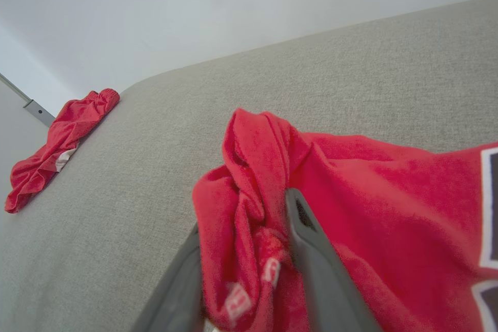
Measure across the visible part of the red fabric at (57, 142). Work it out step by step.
True size ~ 24.9 cm
Edge pixels: (5, 202), (103, 90)
Apparent size = sqrt((103 - 5)**2 + (202 - 90)**2) = 149 px
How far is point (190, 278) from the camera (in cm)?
7.3
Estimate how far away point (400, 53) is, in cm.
21.2
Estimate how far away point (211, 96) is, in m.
0.304
